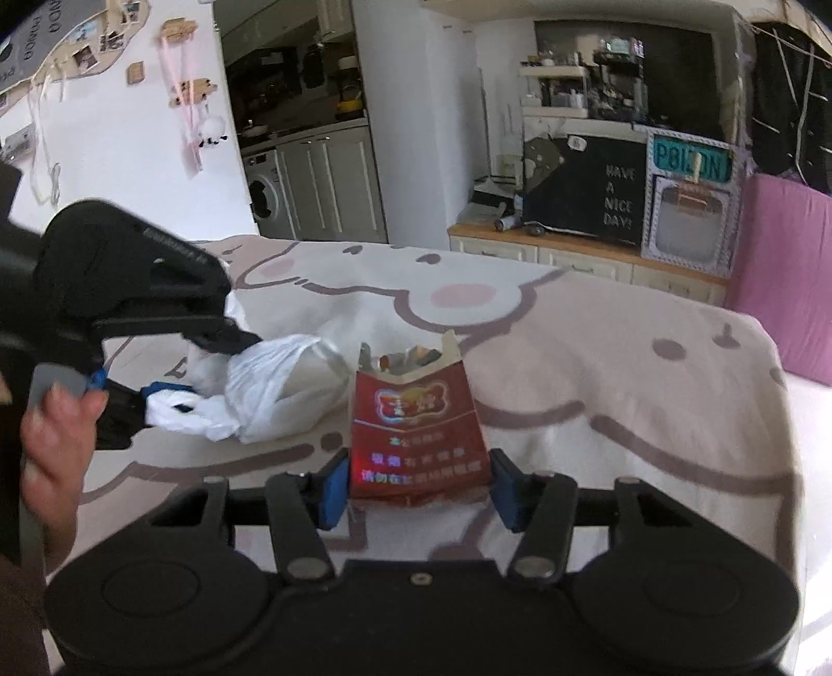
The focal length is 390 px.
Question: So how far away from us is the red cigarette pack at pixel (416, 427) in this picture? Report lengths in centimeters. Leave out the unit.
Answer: 13.7

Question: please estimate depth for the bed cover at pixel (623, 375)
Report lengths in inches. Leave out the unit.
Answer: 8.1

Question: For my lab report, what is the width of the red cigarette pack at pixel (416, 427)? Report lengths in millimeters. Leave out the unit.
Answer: 45

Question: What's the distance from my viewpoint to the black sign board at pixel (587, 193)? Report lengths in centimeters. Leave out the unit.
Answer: 155.7

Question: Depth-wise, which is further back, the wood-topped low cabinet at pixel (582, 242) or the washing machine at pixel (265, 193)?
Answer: washing machine

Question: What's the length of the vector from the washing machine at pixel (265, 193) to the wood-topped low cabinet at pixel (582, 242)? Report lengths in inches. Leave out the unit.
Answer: 91.3

